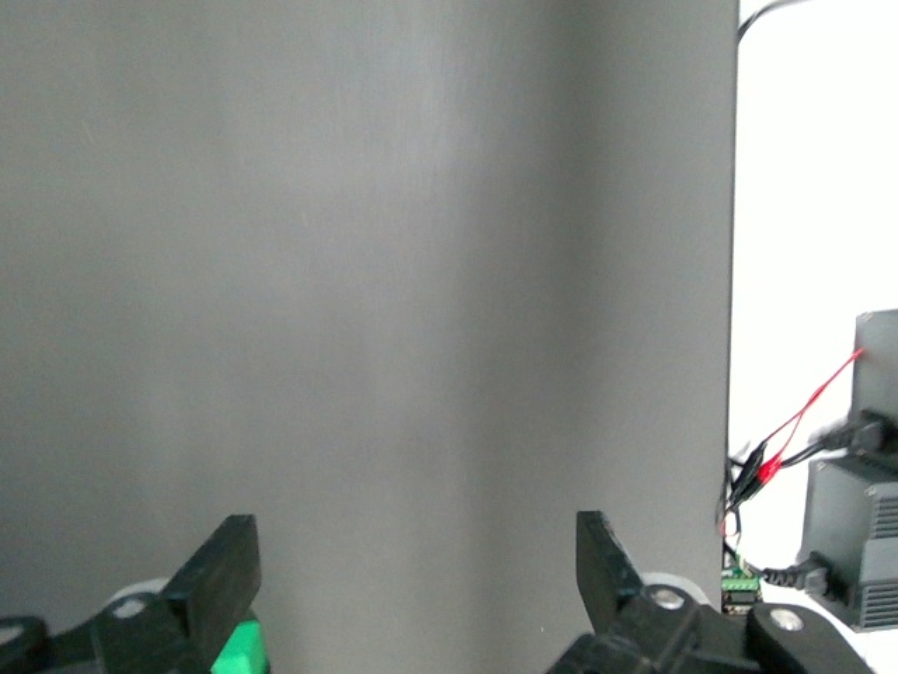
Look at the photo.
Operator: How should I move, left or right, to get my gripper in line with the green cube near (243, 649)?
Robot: left
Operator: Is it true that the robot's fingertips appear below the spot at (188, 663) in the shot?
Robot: no
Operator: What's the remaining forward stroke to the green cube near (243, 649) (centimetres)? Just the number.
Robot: 19.3
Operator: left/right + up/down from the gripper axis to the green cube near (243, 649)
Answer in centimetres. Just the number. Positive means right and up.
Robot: (-13.5, -16.6)
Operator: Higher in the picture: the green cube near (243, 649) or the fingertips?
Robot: the fingertips
